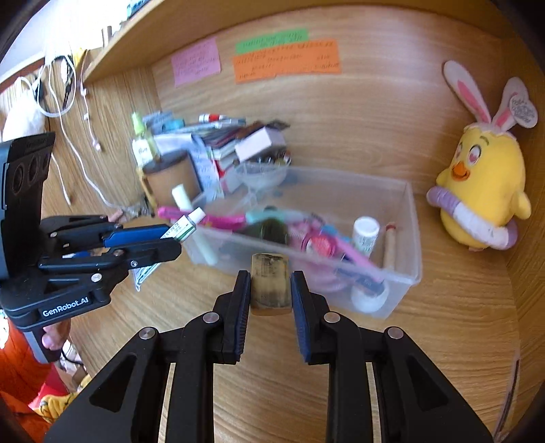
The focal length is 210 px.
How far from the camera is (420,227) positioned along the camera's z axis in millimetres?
261

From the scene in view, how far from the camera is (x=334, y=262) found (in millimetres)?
154

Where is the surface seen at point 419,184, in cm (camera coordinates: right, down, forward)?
(28.3, -7.9, 31.5)

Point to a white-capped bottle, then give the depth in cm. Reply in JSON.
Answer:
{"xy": [364, 235], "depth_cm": 20.3}

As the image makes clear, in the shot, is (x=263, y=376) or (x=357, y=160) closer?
(x=263, y=376)

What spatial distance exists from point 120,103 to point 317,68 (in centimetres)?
45.1

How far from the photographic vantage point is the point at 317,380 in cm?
14.2

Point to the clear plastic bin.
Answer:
(402, 272)

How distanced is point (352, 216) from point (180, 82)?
0.487 meters

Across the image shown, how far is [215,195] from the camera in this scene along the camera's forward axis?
0.937ft

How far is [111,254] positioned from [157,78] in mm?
547

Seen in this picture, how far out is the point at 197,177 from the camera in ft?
1.320

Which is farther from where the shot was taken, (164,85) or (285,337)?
(164,85)

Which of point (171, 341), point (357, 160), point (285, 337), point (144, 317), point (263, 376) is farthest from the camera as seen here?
point (357, 160)

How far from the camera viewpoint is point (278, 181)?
322 mm

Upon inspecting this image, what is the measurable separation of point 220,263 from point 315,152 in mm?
275

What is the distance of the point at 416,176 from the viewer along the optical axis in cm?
31.1

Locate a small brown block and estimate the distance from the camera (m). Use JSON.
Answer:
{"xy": [270, 285], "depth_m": 0.120}

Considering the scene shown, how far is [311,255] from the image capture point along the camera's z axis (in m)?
0.163

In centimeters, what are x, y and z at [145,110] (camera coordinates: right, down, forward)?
(-32.4, -30.5, 42.4)
